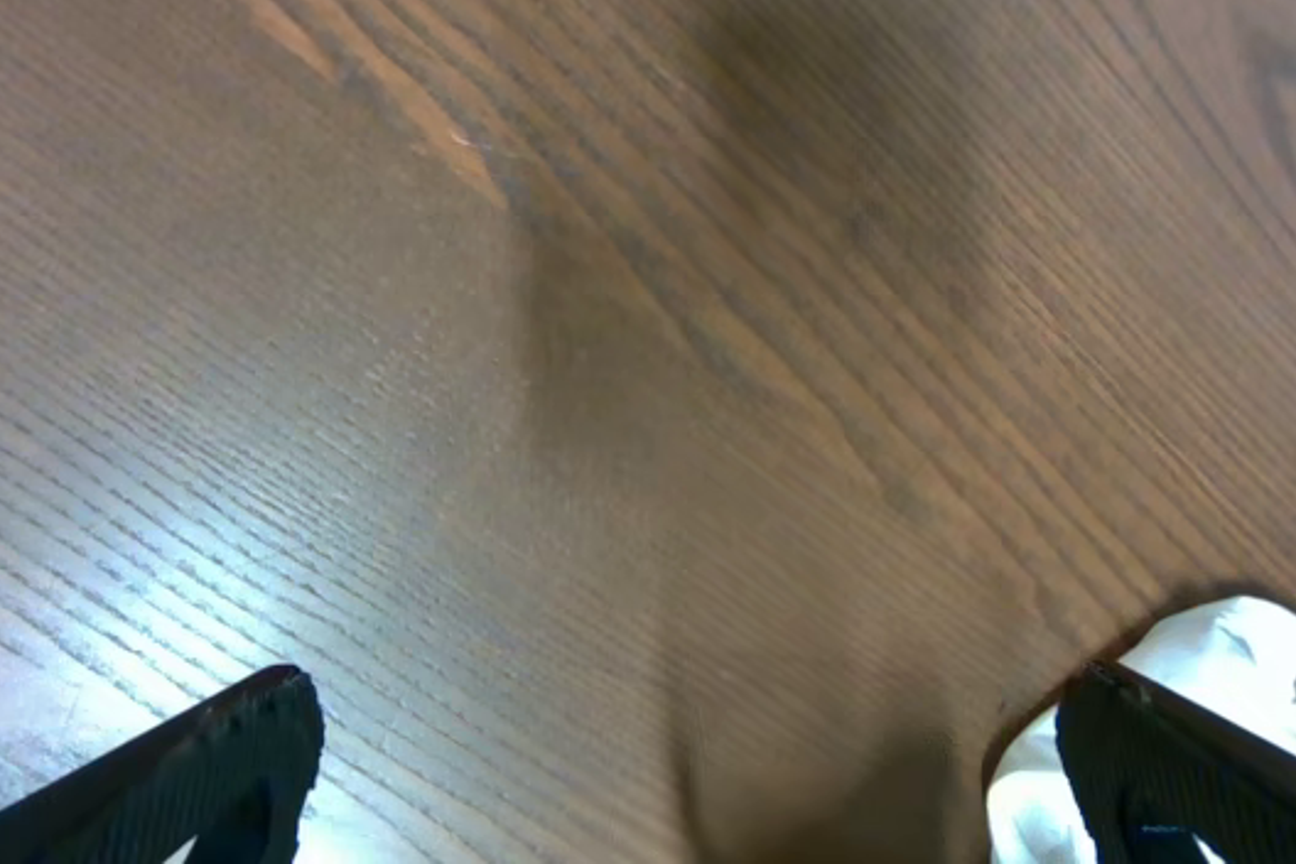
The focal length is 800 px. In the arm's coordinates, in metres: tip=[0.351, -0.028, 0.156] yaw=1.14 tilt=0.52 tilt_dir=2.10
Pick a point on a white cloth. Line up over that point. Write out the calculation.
White cloth: at (1235, 654)
Where the gripper would land: (526, 510)
Offset right in the image ≈ 0.259 m
Offset up in the image ≈ -0.058 m
Image right, in the arm's axes = (cos(yaw), sin(yaw)) = (cos(1.14), sin(1.14)) = (0.418, 0.909)
Image up, in the arm's axes = (-sin(yaw), cos(yaw)) = (-0.909, 0.418)
Move = offset right * image right + offset up * image up = 0.259 * (0.418, 0.909) + (-0.058) * (-0.909, 0.418) = (0.161, 0.211) m
New position = tip + move = (0.351, -0.028) + (0.161, 0.211) = (0.512, 0.183) m
Length of the move = sqrt(0.161^2 + 0.211^2) = 0.265 m
Already lined up (within 0.02 m)? 0.265 >= 0.02, so no
